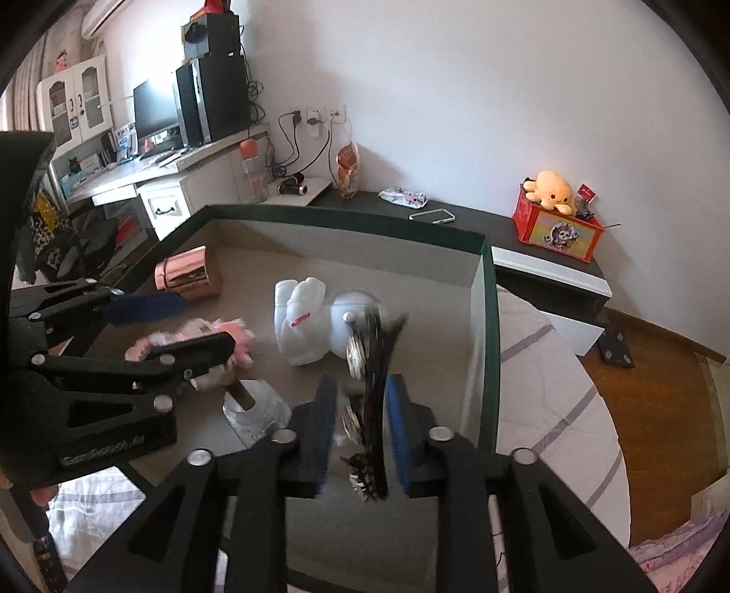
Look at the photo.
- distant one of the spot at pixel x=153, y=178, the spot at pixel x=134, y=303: spot at pixel x=153, y=178
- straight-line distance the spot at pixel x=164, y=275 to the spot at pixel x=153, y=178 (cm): 92.4
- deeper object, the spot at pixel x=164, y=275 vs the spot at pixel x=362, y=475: spot at pixel x=164, y=275
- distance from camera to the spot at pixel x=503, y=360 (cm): 17.8
